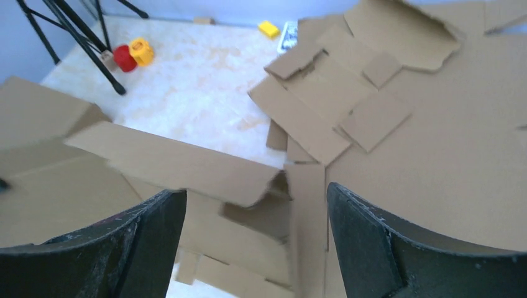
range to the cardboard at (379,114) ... 403 millimetres
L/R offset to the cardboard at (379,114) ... 179 millimetres right
